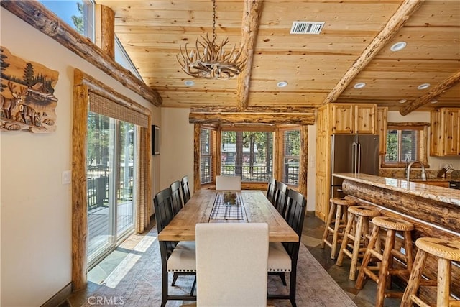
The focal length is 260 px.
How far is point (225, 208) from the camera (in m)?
2.76
